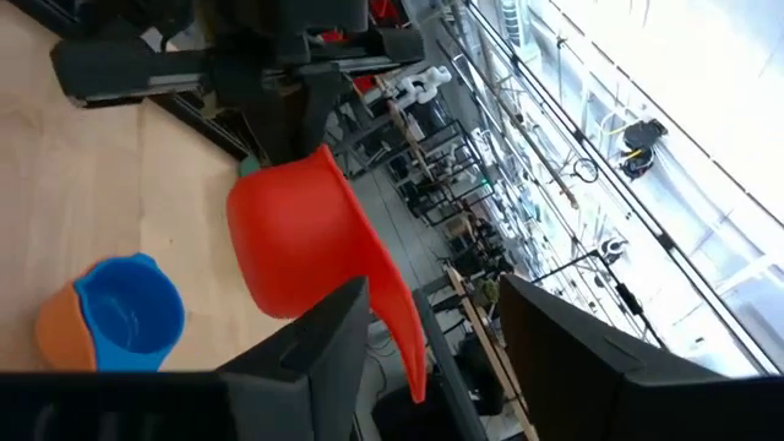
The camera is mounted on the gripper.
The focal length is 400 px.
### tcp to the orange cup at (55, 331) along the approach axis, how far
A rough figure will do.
12cm

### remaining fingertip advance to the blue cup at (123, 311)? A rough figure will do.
18cm

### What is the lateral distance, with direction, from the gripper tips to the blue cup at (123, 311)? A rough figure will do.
left: 23cm

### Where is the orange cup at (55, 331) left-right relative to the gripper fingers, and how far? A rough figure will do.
left: 24cm

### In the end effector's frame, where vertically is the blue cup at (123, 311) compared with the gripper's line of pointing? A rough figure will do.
down: 12cm

